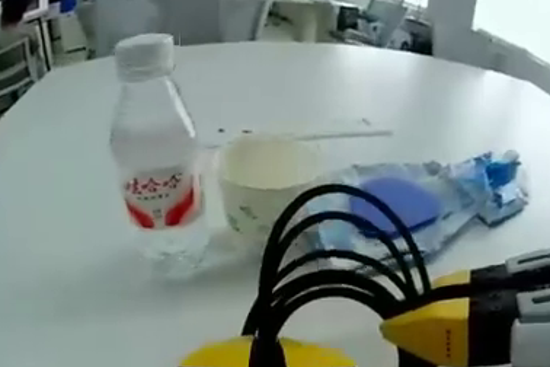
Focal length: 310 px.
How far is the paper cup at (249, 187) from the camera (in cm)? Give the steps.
Real span ~ 8.2 cm
Endpoints: (226, 215), (291, 139)
Span in pixels = sqrt((291 - 226)**2 + (215 - 139)**2) = 100 px
Distance from the camera = focal length * real span / span in pixels = 310 * 8.2 / 100 = 25.4 cm
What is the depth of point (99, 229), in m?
0.275
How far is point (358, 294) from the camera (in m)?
0.156
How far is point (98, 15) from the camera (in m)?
0.793
